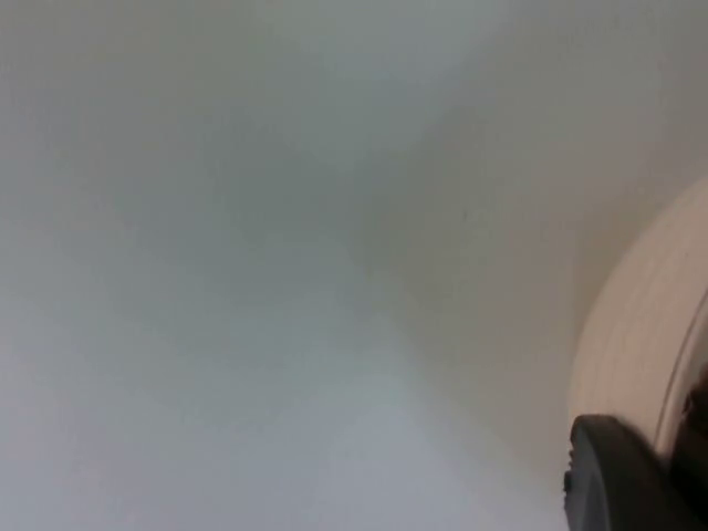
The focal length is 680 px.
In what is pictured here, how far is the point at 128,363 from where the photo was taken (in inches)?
6.55

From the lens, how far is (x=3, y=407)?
0.163 metres

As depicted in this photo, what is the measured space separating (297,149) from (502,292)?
6.5 cm

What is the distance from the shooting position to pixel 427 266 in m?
0.176

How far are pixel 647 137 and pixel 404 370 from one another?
0.287ft

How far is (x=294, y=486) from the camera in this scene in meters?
0.179

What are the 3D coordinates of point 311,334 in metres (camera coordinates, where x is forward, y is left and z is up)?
(0.173, 0.012, -0.015)

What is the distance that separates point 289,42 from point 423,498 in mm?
123

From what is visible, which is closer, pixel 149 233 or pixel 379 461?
pixel 149 233

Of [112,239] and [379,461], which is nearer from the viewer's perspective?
[112,239]

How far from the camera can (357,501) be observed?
183 mm

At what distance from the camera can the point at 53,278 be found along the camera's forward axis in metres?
0.160

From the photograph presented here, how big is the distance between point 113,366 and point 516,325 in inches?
4.06

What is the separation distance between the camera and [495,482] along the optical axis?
0.189 metres

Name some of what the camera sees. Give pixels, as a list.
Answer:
- curved pale wall (648, 331)

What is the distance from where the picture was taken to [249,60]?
160 millimetres

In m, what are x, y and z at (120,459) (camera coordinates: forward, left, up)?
(0.170, 0.059, -0.045)
